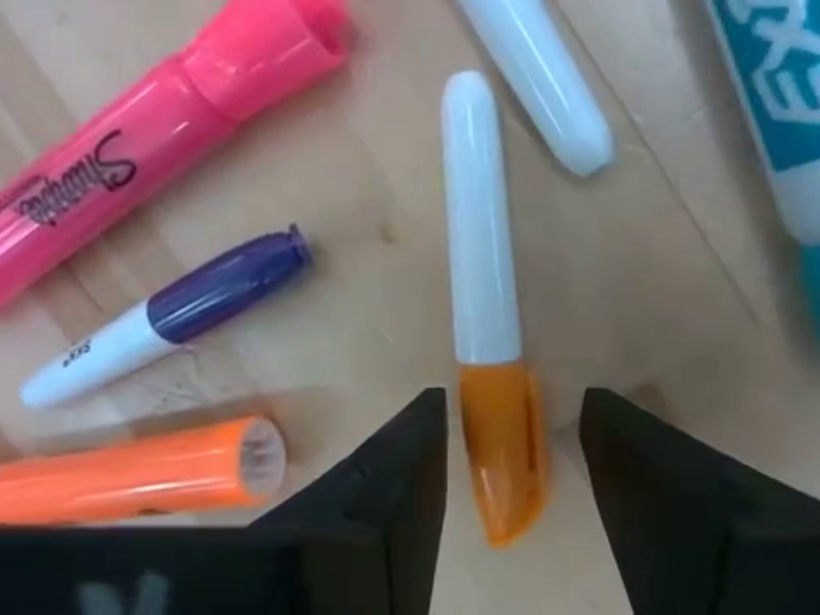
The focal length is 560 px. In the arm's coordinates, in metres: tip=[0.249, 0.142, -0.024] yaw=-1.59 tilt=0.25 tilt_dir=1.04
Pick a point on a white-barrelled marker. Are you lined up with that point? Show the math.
White-barrelled marker: pixel (474, 224)
Spot straight below the gripper: (517, 406)
Error right in the image ≈ -0.007 m
Error up in the image ≈ 0.037 m
Image right, in the arm's axes = (cos(yaw), sin(yaw)) = (cos(-1.59), sin(-1.59)) = (-0.019, -1.000)
Image up, in the arm's axes = (-sin(yaw), cos(yaw)) = (1.000, -0.019)
Move = error right · image right + error up · image up = -0.007 · (-0.019, -1.000) + 0.037 · (1.000, -0.019) = (0.037, 0.006) m
Goal = tip + move = (0.249, 0.142) + (0.037, 0.006) = (0.286, 0.148) m
Distance to move = √(0.037² + 0.006²) = 0.037 m
Lined up (within 0.02 m)? 0.037 ≥ 0.02, so no
